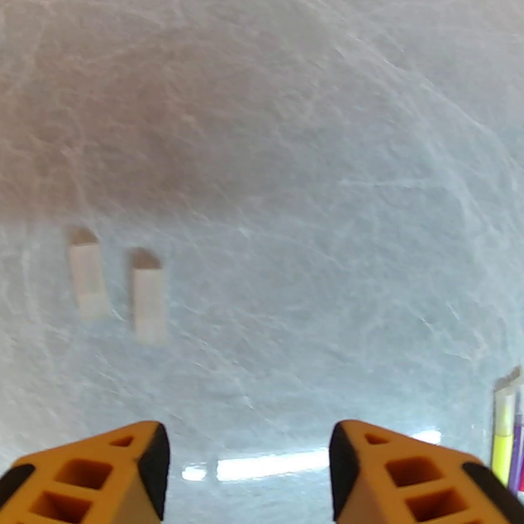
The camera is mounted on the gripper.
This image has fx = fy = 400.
Tell me the horizontal and vertical moves to align the end effector with the yellow pen at 505,396. (in m) -> right by 0.194, then down by 0.112
How far off is the yellow pen at 505,396 from whoever took this picture? (in m) Digits only. -> 0.210
